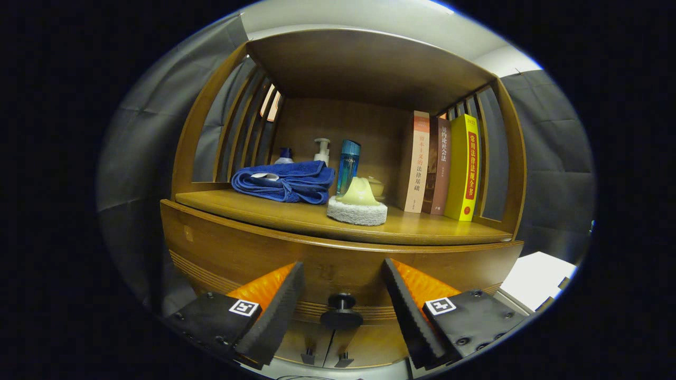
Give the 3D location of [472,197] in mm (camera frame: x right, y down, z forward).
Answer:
(290, 2, 309)

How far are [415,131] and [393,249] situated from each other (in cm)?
34.6

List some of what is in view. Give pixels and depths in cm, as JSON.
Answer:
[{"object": "blue towel", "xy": [285, 182], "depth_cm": 28.8}, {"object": "closed drawer", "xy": [338, 263], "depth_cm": 15.3}, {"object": "sponge", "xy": [357, 211], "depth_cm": 20.7}, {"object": "countertop", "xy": [295, 216], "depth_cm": 20.5}]

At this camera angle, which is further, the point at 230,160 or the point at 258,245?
the point at 230,160

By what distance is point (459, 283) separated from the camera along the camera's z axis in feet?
0.526

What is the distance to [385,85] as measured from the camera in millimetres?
404

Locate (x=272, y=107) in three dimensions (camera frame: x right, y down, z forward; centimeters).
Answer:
(-24.0, -35.0, 48.0)

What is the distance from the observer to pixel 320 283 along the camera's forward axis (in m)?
0.154

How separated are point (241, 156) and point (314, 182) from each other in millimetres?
239

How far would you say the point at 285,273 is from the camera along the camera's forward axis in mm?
124

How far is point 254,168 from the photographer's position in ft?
1.074

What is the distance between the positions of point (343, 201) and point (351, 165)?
11.72 inches

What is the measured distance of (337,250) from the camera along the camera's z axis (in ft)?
0.499

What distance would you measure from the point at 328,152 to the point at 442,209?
38.6cm

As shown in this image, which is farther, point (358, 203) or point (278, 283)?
point (358, 203)

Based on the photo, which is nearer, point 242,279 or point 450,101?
point 242,279

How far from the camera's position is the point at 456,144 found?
13.77 inches

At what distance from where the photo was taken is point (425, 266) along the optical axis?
15.6cm
